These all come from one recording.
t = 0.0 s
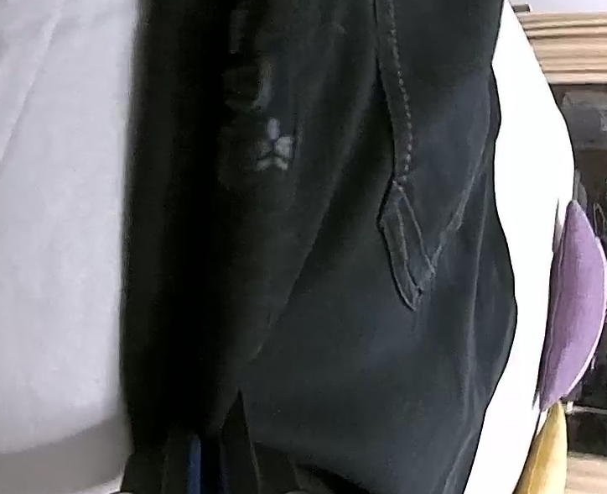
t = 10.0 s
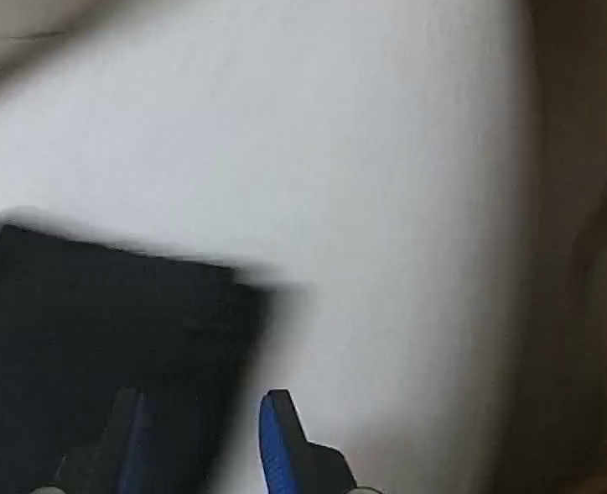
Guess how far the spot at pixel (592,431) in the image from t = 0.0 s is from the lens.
approx. 248.3 centimeters
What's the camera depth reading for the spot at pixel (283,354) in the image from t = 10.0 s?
approx. 18.4 centimeters
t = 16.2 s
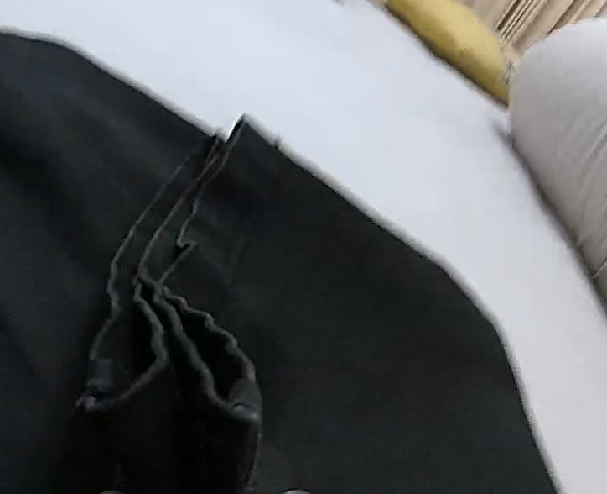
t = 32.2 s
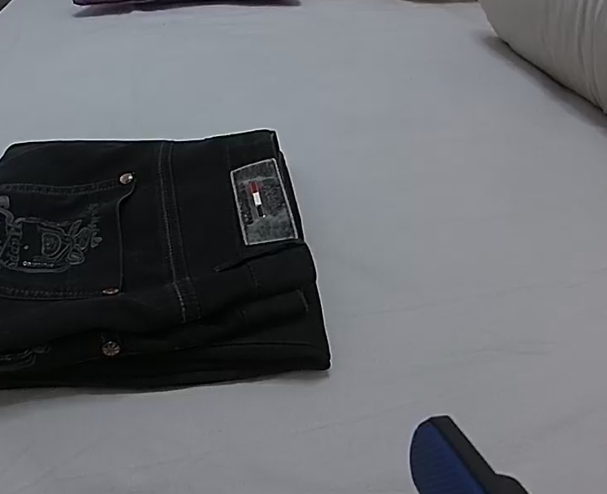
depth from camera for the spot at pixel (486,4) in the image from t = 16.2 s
approx. 265.5 centimeters
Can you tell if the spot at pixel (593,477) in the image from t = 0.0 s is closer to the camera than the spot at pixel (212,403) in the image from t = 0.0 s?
no
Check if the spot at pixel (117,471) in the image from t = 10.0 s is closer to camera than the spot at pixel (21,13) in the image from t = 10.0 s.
yes
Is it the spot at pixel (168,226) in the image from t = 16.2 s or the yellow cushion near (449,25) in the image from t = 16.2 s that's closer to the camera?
the spot at pixel (168,226) in the image from t = 16.2 s
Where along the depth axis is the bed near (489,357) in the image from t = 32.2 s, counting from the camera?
approx. 34.5 centimeters
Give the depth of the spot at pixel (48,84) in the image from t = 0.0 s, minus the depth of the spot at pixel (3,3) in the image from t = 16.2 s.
-19.5 centimeters
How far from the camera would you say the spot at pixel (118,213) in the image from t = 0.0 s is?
approx. 11.8 centimeters
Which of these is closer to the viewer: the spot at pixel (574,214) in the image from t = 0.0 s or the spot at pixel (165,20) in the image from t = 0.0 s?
the spot at pixel (165,20) in the image from t = 0.0 s
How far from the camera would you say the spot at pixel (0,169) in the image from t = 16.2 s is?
approx. 16.4 centimeters
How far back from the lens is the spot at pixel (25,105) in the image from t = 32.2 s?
approx. 58.7 centimeters
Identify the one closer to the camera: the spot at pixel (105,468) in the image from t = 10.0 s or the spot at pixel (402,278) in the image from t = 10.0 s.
the spot at pixel (105,468) in the image from t = 10.0 s
